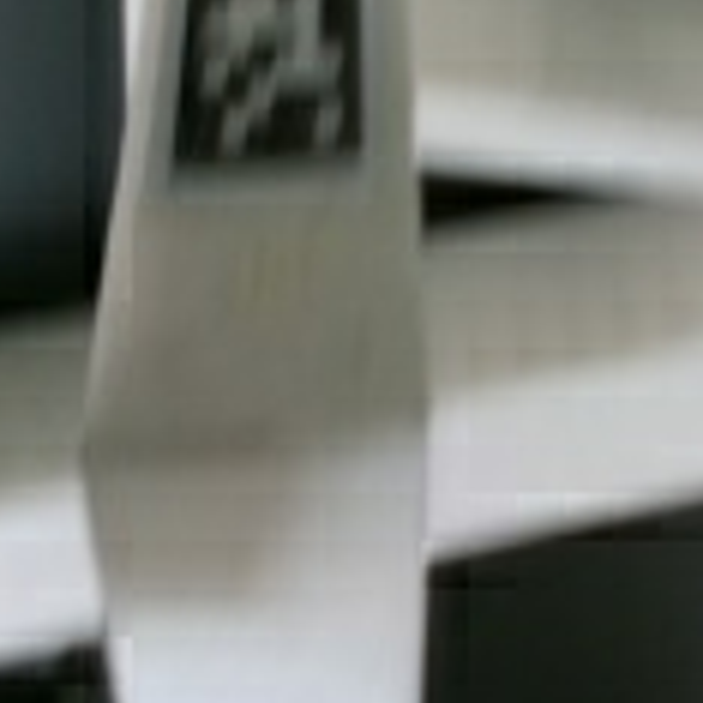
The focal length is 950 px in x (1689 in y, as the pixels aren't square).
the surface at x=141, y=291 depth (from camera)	0.09m.
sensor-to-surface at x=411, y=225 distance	0.09m.
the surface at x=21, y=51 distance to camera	0.19m.
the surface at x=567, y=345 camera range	0.18m.
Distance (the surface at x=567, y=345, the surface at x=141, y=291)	0.11m.
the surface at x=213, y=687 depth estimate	0.10m.
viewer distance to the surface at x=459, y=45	0.17m.
